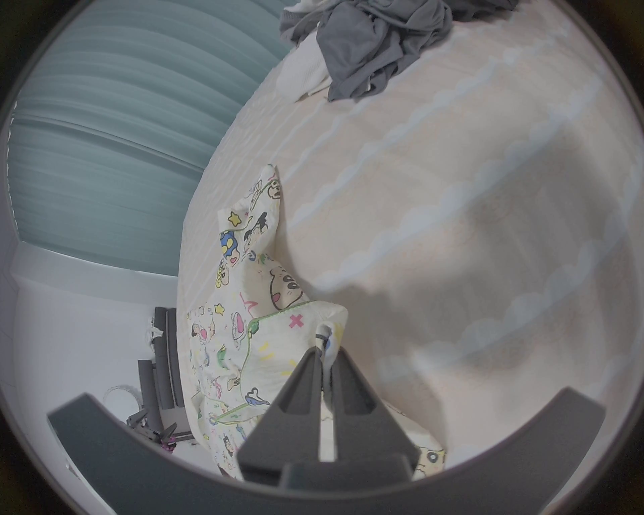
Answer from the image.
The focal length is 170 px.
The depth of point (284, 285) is 14.6 cm.
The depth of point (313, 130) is 20.0 cm.
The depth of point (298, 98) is 24.5 cm.
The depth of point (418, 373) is 8.4 cm.
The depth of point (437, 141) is 9.8 cm.
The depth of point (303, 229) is 17.3 cm.
